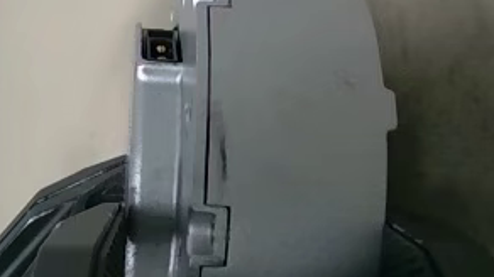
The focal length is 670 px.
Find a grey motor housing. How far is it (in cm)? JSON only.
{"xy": [264, 107], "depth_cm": 8.5}
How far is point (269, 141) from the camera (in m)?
0.08
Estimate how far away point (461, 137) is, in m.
0.11
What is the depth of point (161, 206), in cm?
9.2
